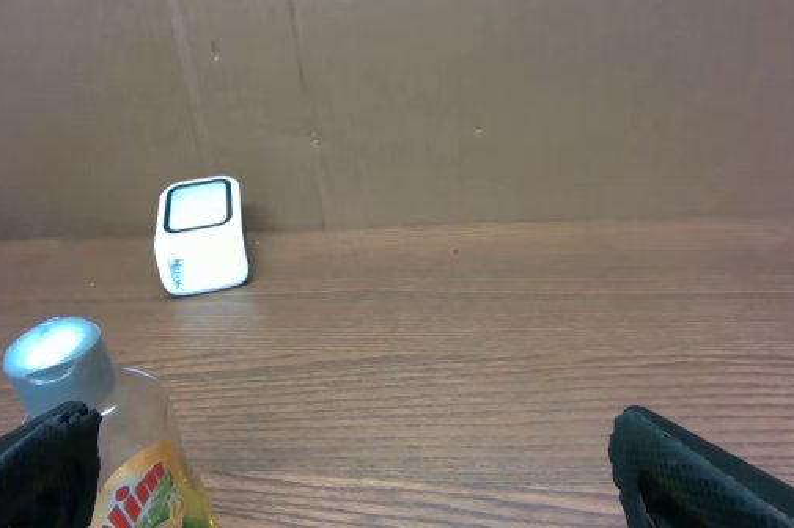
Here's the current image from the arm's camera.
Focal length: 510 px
Relative to the camera, the bottle cap sits at a depth of 18.1 centimeters.
To bring the tool in line with the bottle cap, nudge it left.
